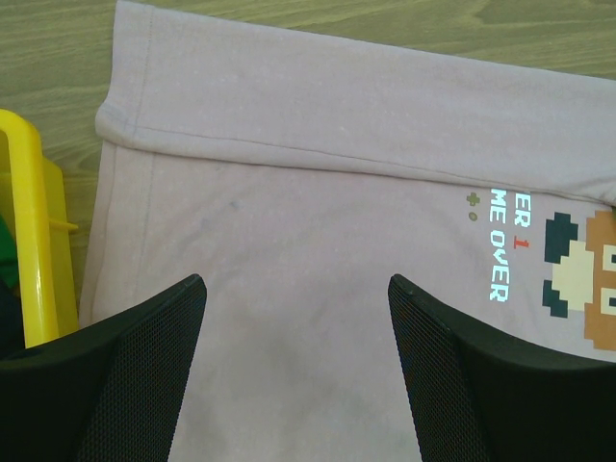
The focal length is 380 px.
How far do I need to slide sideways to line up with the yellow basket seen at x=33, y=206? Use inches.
Approximately 5.7in left.
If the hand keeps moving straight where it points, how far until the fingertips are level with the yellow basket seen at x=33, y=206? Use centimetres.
Something like 6.1cm.
